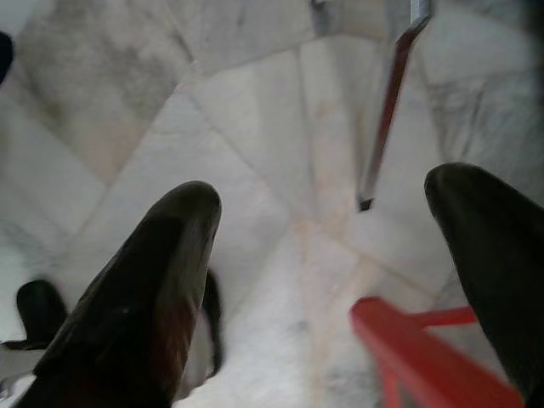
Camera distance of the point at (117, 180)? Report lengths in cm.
Around 63.5 centimetres
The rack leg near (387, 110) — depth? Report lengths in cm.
Around 46.2 centimetres
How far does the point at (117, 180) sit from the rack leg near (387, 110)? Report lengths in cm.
Around 48.7 centimetres
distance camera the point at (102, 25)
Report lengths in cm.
Around 64.2 centimetres
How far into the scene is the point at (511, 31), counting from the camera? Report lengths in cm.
Around 74.1 centimetres
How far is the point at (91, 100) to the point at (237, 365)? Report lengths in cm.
Around 57.1 centimetres
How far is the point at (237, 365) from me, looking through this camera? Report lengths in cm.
Around 63.8 centimetres
